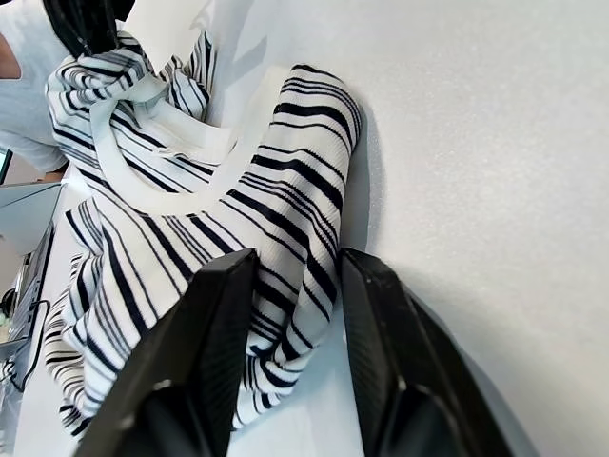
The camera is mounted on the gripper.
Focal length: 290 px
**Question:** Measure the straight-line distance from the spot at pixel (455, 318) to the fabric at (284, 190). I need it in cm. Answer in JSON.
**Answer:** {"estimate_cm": 7}

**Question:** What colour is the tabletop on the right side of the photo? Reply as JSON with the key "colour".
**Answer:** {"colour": "white"}

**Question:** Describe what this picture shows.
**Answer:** A crumpled black-and-white striped garment lies on a pale surface, with black gripper fingers on either side of part of it.

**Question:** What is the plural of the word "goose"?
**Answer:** Geese

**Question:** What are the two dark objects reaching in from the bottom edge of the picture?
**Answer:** Gripper fingers

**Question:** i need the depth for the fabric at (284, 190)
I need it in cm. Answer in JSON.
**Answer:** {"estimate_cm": 10}

